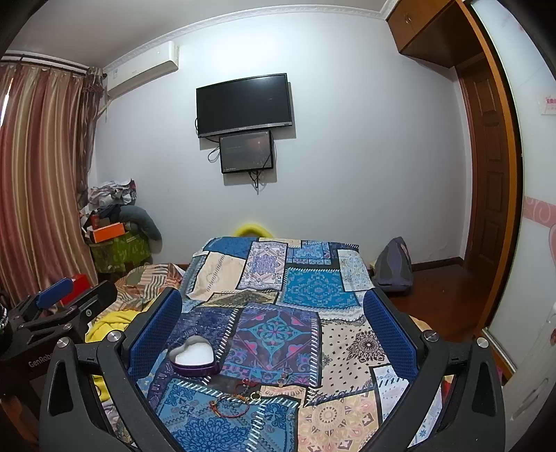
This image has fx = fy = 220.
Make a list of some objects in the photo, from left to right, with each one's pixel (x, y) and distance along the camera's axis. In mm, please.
orange box: [101, 234], 1284 mm
yellow cloth: [119, 320], 529 mm
purple heart-shaped box: [196, 357], 362 mm
small black monitor: [243, 152], 1482 mm
black flat-screen television: [261, 102], 1378 mm
patchwork bedspread: [286, 317], 502 mm
dark gray backpack: [393, 273], 1377 mm

